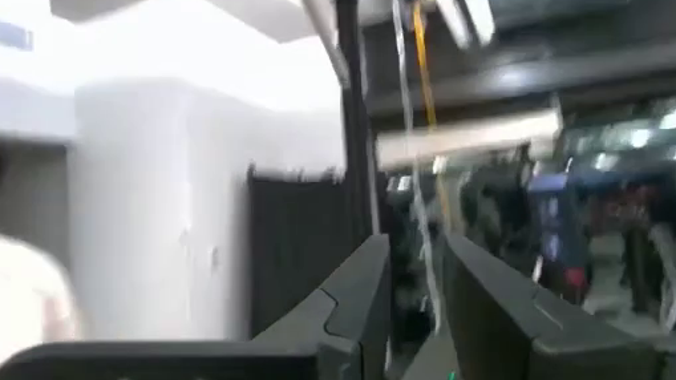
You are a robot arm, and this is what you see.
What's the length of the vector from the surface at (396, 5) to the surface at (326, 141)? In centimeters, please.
About 138.2 cm.
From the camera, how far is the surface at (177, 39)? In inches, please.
122.6 in, roughly.
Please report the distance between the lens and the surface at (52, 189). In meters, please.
Roughly 3.738 m.
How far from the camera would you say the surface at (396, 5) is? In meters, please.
3.435 m or so.
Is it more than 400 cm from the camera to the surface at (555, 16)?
No
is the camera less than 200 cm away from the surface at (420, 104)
No
